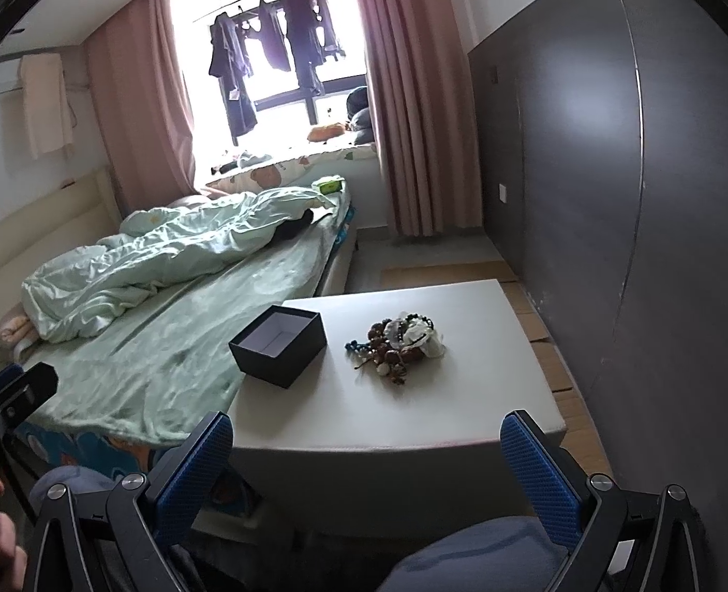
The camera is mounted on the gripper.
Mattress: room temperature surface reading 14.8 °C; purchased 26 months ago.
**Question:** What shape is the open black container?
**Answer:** A square, shallow box

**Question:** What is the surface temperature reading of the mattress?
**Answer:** 14.8 °C

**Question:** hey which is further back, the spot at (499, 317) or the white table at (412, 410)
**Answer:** spot at (499, 317)

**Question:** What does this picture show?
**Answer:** It shows a bedroom with an unmade bed under a bright window, and a white table in front holding an open black box and a small pile of beaded jewellery, with two gripper fingers at the bottom.

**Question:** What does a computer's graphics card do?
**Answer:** It produces the images that are shown on the screen.

